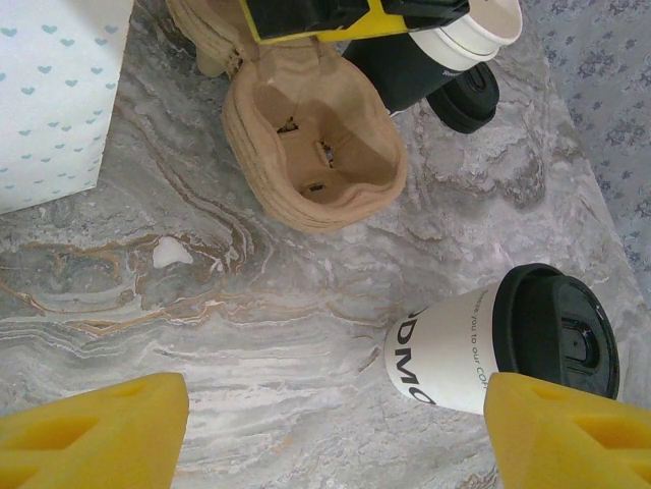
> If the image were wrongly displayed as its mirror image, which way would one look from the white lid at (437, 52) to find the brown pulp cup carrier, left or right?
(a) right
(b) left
a
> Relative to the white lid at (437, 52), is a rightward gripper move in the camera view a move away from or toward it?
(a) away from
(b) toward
b
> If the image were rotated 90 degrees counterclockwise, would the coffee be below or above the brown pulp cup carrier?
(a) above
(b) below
a
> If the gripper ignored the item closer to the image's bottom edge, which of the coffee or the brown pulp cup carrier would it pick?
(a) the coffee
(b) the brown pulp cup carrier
b
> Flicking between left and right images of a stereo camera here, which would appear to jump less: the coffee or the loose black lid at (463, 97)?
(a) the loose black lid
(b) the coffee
a
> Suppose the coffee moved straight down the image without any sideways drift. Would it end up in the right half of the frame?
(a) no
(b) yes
b
